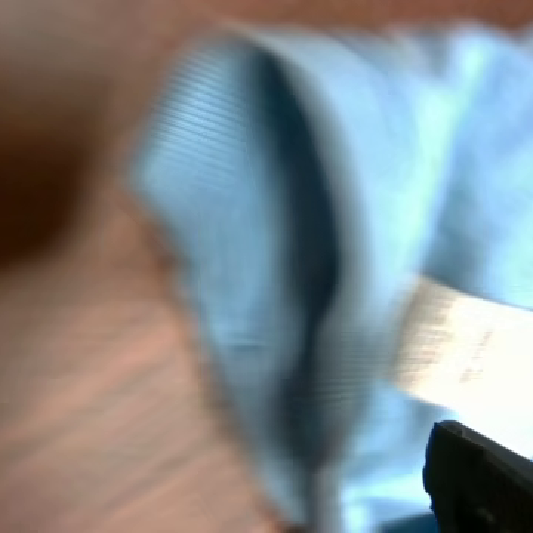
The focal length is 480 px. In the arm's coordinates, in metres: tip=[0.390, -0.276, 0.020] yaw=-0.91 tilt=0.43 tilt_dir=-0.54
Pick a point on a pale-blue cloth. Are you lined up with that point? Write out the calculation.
Pale-blue cloth: pixel (364, 162)
Going straight down, the gripper lands at: (153, 374)
Gap right in the image ≈ 0.056 m
Gap up in the image ≈ 0.050 m
Image right, in the arm's axes = (cos(yaw), sin(yaw)) = (cos(-0.91), sin(-0.91)) = (0.614, -0.790)
Image up, in the arm's axes = (-sin(yaw), cos(yaw)) = (0.790, 0.614)
Move = gap right · image right + gap up · image up = 0.056 · (0.614, -0.790) + 0.050 · (0.790, 0.614) = (0.074, -0.014) m
New position = tip + move = (0.390, -0.276) + (0.074, -0.014) = (0.464, -0.290) m
Distance to move = √(0.074² + (-0.014)²) = 0.075 m
Lined up (within 0.02 m)? 0.075 ≥ 0.02, so no
